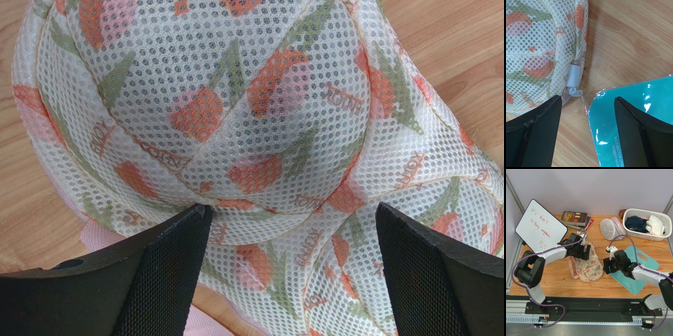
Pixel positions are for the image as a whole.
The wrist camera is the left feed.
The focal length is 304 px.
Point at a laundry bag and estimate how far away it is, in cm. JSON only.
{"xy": [271, 126], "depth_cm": 11.9}
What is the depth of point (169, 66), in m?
0.105
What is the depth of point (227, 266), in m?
0.155
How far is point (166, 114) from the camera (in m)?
0.109
